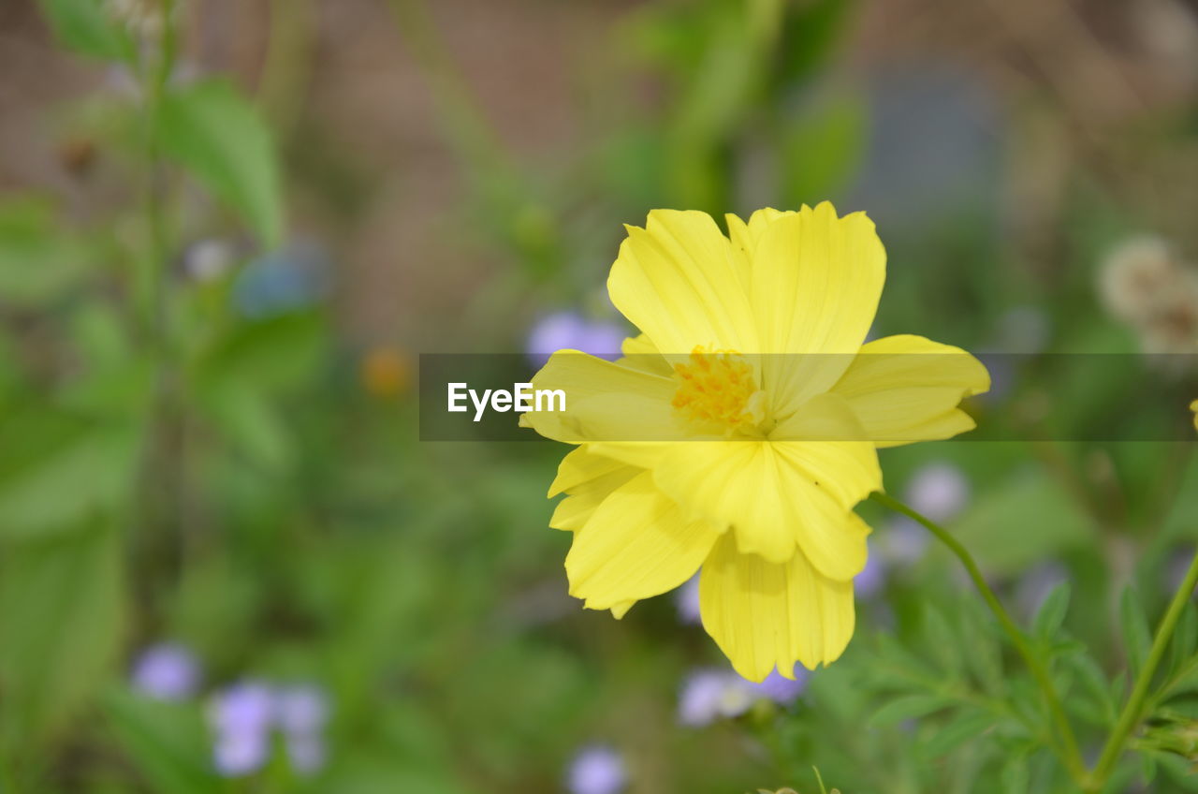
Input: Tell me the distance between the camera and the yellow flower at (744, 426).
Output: 0.194 m
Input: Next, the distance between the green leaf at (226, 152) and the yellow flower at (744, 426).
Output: 0.122 m
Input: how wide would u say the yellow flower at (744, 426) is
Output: 0.053 m
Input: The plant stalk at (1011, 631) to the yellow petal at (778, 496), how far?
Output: 0.035 m
